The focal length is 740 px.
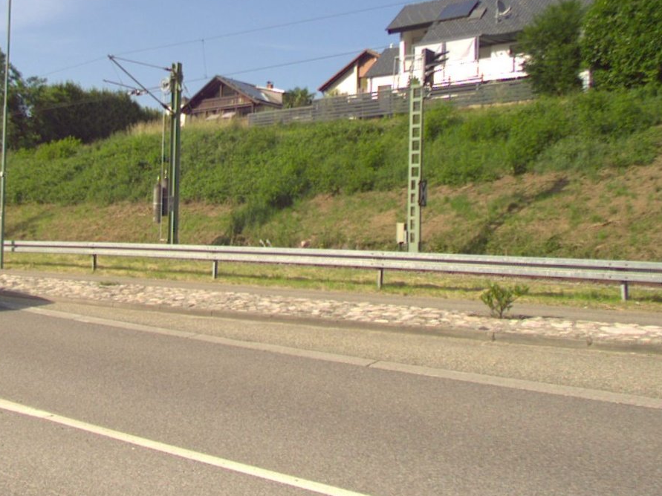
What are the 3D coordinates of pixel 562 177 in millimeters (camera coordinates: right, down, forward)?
(7534, -2356, 27032)

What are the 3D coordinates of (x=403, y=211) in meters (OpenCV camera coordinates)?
(2.54, -1.35, 28.51)

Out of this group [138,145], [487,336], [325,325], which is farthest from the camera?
[138,145]

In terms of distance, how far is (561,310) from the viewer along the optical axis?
1201 cm

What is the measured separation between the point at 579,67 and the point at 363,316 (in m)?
25.1

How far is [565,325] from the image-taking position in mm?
10119

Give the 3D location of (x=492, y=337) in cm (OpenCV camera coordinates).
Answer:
(187, 103, 966)

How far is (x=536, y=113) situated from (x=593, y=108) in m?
2.03

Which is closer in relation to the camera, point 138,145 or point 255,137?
point 255,137

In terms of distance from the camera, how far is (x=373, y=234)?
27.7m

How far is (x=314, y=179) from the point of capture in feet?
109

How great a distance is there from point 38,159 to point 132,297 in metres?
41.0

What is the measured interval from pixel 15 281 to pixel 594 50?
2587cm

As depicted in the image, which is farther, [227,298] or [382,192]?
[382,192]

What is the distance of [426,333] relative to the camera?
32.5ft

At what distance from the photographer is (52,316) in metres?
10.6

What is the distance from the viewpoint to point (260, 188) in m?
33.7

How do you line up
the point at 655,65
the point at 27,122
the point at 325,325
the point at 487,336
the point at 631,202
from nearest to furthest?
the point at 487,336 < the point at 325,325 < the point at 631,202 < the point at 655,65 < the point at 27,122

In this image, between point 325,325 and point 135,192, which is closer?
point 325,325

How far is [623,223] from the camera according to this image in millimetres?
23856

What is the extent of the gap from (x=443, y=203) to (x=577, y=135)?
5.12 metres

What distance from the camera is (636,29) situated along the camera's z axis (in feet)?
96.4

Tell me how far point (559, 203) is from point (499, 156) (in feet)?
14.6
